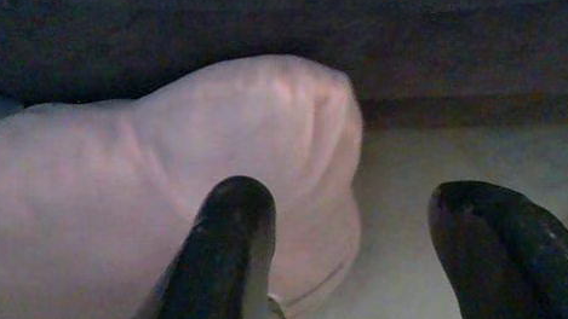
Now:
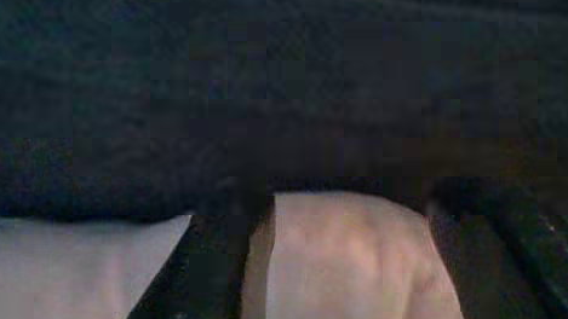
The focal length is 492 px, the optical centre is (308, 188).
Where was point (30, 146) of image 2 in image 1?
[51, 51]
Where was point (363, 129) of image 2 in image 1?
[276, 16]
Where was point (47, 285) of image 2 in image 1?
[85, 143]
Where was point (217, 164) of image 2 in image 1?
[184, 49]
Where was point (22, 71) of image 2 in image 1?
[46, 0]
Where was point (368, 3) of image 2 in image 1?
out of view
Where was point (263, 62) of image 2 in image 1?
out of view
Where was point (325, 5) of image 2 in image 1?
out of view
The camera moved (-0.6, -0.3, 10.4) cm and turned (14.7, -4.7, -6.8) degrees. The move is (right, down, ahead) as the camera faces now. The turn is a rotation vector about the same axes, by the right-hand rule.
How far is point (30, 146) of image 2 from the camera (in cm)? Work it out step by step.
Same point in image 1: (51, 51)
Lens distortion: small
With the camera's turn undone = (51, 51) rotated by (-14.7, 4.7, 6.8) degrees = (119, 158)
Parallax in x = 119 - 30 = 89 px
Pixels from centre = 119 - 308 = -189 px
Depth = (focal length × move right - pixels from centre × move ahead) / parallax = (492 × (-0.6) - (-189) × 10.4) / 89 = (-295.2 - (-1965.6)) / 89 = 1670.4 / 89 = 18.8 cm
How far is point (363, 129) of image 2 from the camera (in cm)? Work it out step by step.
Same point in image 1: (276, 16)
Lens distortion: small
With the camera's turn undone = (276, 16) rotated by (-14.7, 4.7, 6.8) degrees = (329, 148)
Parallax in x = 329 - 363 = -34 px
Pixels from centre = 329 - 308 = 21 px
Depth = (focal length × move right - pixels from centre × move ahead) / parallax = (492 × (-0.6) - 21 × 10.4) / (-34) = (-295.2 - 218.4) / (-34) = -513.6 / (-34) = 15.1 cm
